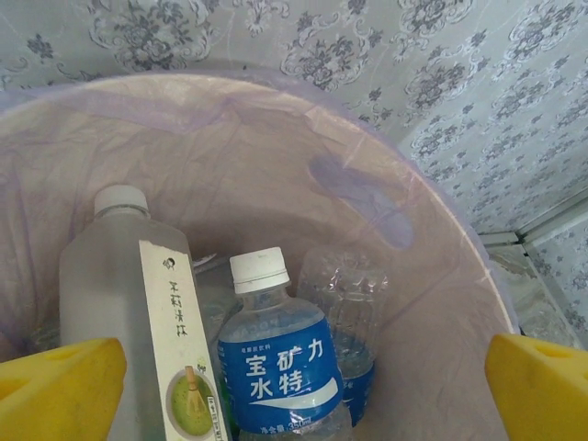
Can you confirm whether the white cap at (260, 270) is wider than 2 in?
a: No
b: Yes
a: No
How should the tall cream-white round bin at (250, 163) be displaced, using the camera's left/right, up/down and forward/back directions, so that it sits where the white cap at (260, 270) is?
a: 0.5 in right, 2.6 in down and 2.4 in back
b: 0.5 in right, 2.6 in up and 2.4 in back
a: 0.5 in right, 2.6 in down and 2.4 in back
